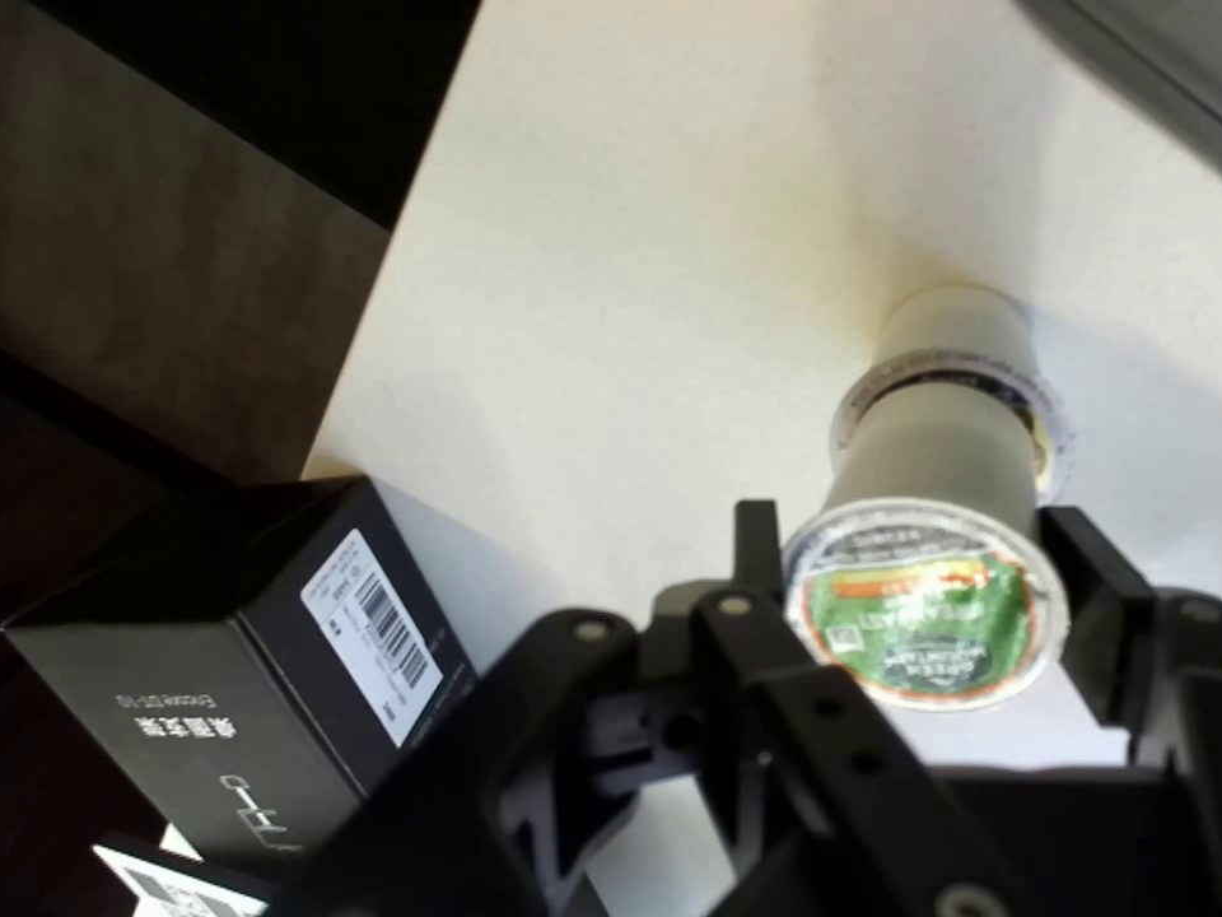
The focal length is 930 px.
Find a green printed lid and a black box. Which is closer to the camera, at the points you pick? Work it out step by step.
Green printed lid: pixel (924, 590), depth ≈ 15.2 cm
Black box: pixel (246, 651), depth ≈ 24.7 cm
Compare the depths: 15.2 < 24.7
Closer to the camera: green printed lid
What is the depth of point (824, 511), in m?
0.153
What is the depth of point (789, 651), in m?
0.113
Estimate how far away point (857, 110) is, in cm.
20.1
